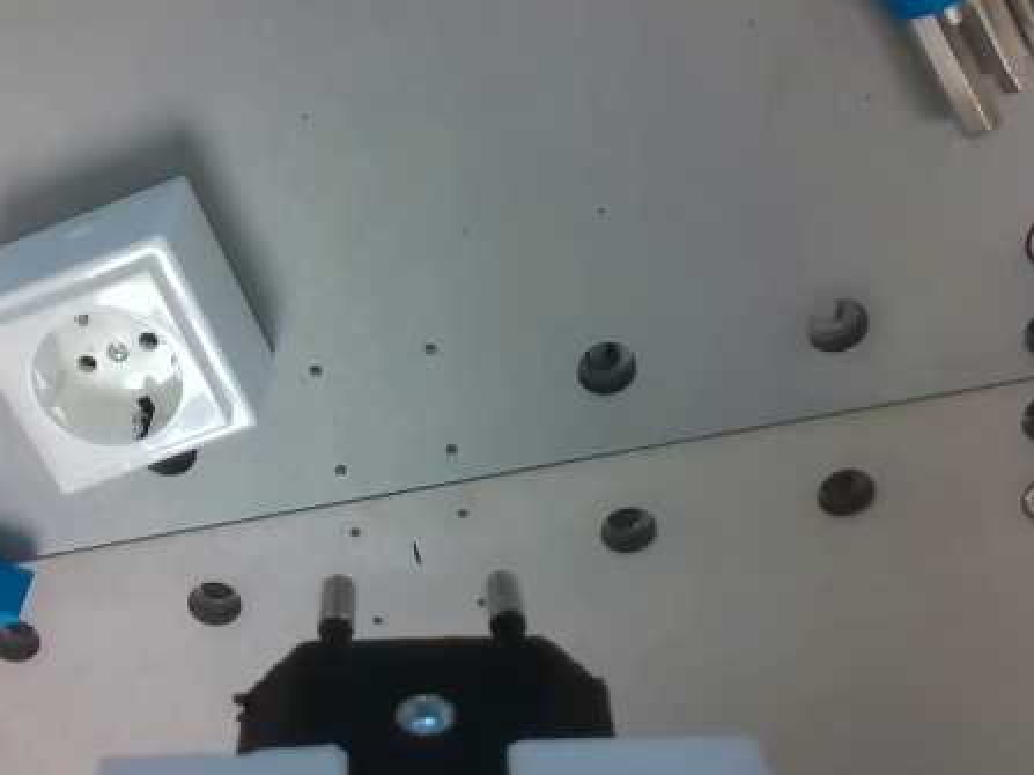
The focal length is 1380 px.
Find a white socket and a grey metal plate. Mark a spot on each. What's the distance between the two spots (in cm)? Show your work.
White socket: at (114, 329), depth ≈ 38.7 cm
Grey metal plate: at (921, 655), depth ≈ 49.1 cm
Offset across the image ≈ 28.7 cm
Depth offset = 49.1 − 38.7 = 10.4 cm
Straight-line distance = √(offset across the image² + depth offset²) = √(28.7² + 10.4²) = 30.5 cm
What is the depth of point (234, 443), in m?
0.444
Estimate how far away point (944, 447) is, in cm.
44.9
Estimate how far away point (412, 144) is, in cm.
39.8
